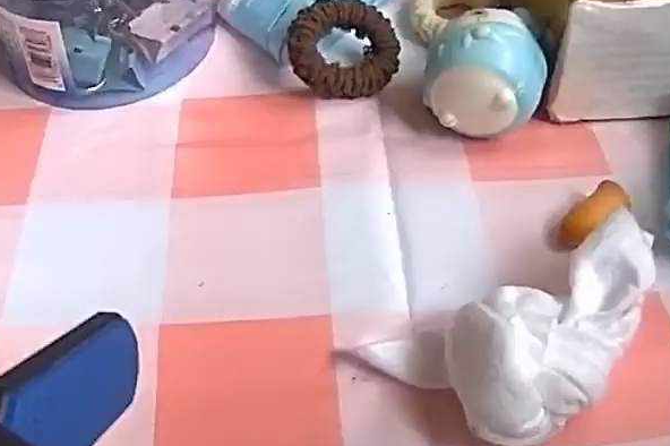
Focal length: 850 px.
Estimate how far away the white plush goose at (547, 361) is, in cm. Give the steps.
Actual span ≈ 4.2 cm
Edge pixels: (498, 288), (580, 411)
Apparent span = √((580 − 498)² + (411 − 288)²) = 148 px
Depth = focal length × actual span ÷ apparent span = 850 × 4.2 ÷ 148 = 24.1 cm
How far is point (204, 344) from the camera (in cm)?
25.1
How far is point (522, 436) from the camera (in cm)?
21.9
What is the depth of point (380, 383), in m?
0.24
